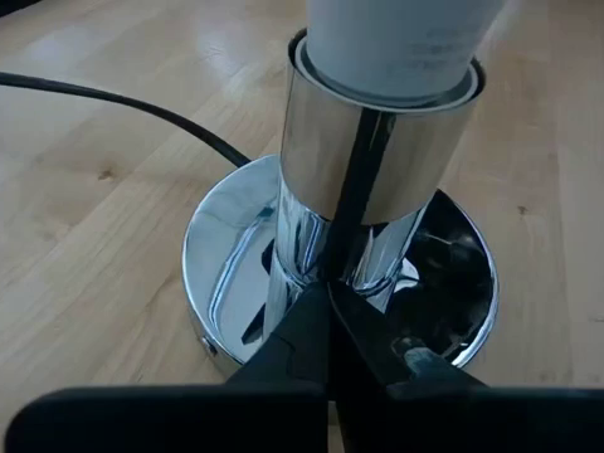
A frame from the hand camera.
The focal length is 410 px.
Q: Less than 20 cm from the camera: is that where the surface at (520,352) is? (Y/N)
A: Y
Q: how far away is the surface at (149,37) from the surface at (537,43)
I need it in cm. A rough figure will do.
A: 29 cm
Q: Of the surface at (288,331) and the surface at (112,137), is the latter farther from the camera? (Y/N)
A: Y
